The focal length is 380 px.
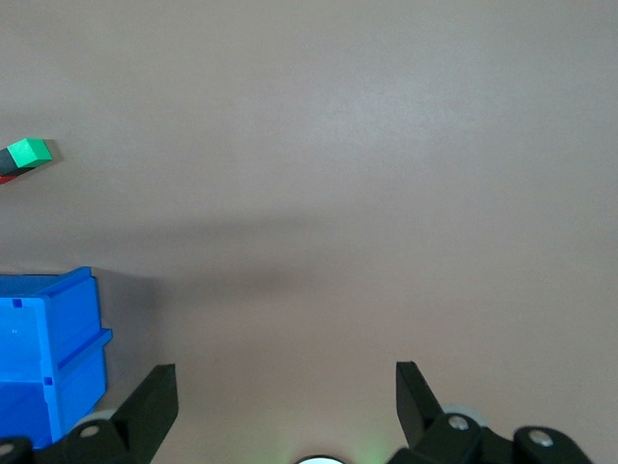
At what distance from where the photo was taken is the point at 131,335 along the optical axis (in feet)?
2.192

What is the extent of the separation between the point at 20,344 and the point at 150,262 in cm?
29.4

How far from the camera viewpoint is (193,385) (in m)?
0.684

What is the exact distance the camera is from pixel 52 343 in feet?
1.711

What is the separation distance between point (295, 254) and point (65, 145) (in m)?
0.416

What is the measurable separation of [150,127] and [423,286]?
0.514 meters

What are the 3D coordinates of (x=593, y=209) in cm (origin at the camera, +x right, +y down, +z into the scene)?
(44.7, -3.8, 58.6)

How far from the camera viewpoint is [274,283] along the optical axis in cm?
63.6

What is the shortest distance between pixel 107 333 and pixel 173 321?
11.7 centimetres

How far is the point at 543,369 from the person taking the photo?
0.646 m

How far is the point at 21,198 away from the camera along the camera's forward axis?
0.625 meters

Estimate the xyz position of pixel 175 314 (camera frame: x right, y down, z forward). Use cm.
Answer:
(-24.0, 14.3, 65.6)

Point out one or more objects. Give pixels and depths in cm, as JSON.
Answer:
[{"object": "green cube", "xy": [30, 151], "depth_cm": 55.8}]

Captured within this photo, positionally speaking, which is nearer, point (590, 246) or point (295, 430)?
point (590, 246)

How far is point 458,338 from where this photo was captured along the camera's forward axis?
2.104 feet

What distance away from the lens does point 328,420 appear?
2.251 feet

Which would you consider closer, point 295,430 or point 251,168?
point 251,168

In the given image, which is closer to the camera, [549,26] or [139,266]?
[549,26]
